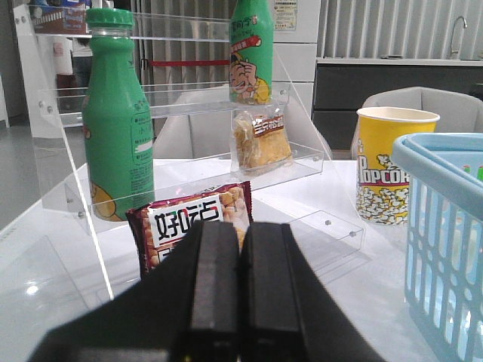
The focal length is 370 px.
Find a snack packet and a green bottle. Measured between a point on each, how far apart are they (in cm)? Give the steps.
Snack packet: pixel (160, 224), depth ≈ 35.2 cm
Green bottle: pixel (116, 113), depth ≈ 34.8 cm
Offset in the image plane ≈ 11.2 cm
Depth offset = 35.2 − 34.8 = 0.4 cm
Distance = √(offset in the image plane² + depth offset²) = √(11.2² + 0.4²) = 11.2 cm
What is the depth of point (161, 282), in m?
0.08
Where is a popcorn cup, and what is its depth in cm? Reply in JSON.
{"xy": [383, 184], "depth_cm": 58.5}
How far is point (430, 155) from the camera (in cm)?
31.8
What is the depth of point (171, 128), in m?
0.99
